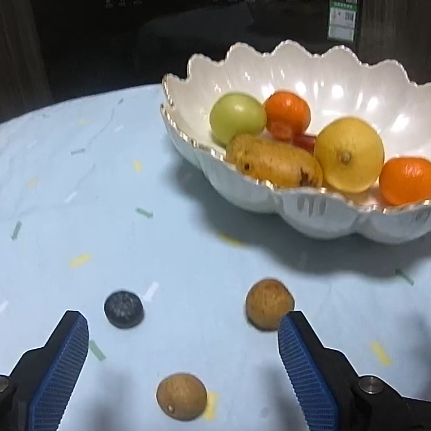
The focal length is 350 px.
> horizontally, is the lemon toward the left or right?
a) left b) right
b
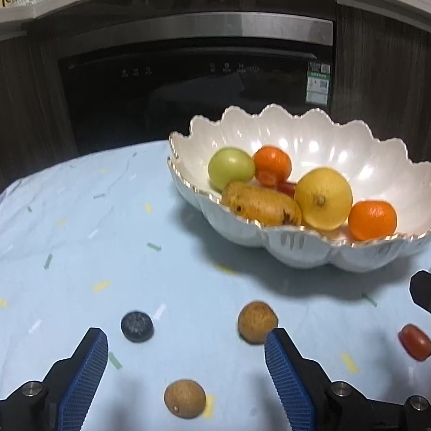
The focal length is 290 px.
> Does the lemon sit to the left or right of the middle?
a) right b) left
a
